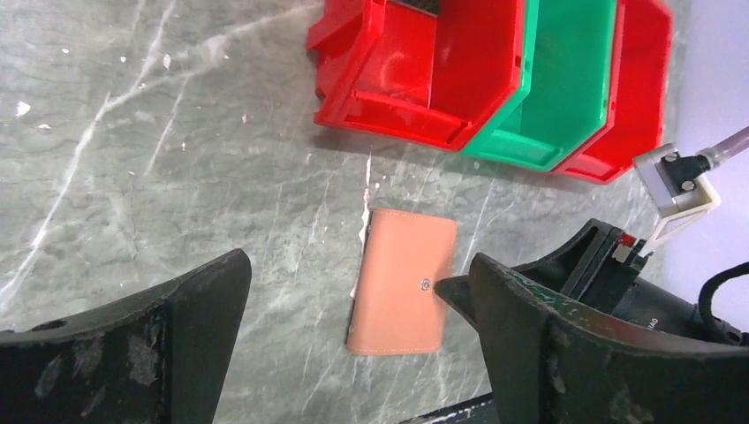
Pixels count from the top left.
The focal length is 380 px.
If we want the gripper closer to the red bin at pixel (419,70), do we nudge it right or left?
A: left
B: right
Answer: B
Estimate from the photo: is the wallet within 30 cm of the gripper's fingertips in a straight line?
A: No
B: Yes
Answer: B
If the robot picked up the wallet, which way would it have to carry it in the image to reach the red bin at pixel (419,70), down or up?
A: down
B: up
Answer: B
